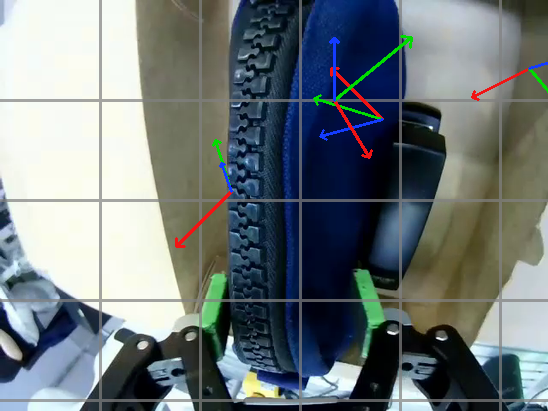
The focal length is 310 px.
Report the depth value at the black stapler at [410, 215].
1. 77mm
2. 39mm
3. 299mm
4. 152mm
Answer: 4. 152mm
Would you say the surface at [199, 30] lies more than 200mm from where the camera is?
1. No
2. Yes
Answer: 1. No
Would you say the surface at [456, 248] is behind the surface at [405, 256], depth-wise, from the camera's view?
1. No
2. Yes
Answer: 2. Yes
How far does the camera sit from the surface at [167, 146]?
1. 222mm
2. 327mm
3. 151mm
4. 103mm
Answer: 3. 151mm
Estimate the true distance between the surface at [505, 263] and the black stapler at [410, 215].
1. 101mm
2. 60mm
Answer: 2. 60mm
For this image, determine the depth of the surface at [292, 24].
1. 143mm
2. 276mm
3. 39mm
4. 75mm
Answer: 4. 75mm
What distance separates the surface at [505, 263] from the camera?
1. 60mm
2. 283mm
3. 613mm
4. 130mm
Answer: 4. 130mm
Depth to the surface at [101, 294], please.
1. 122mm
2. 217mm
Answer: 2. 217mm
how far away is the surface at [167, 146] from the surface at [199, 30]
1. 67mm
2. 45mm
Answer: 1. 67mm
